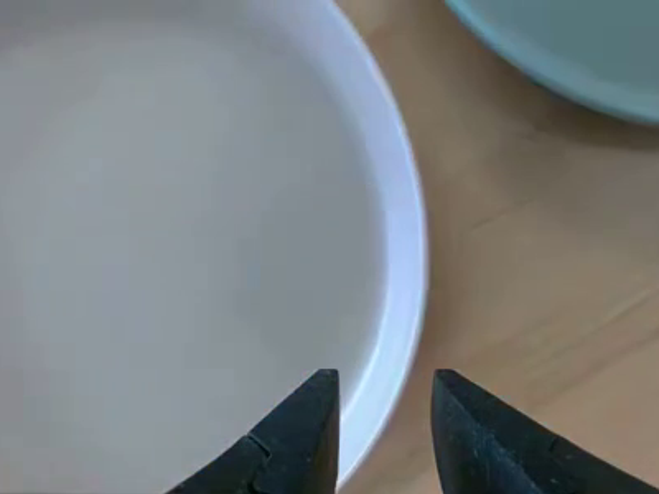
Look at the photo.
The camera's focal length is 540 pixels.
Give me the in-plane correction for aiming the gripper at the plate at x=129, y=237. [cm]
Answer: left 7 / up 2
By how much should the gripper move forward to bring its tips level with the plate at x=129, y=237? [cm]
Answer: 5
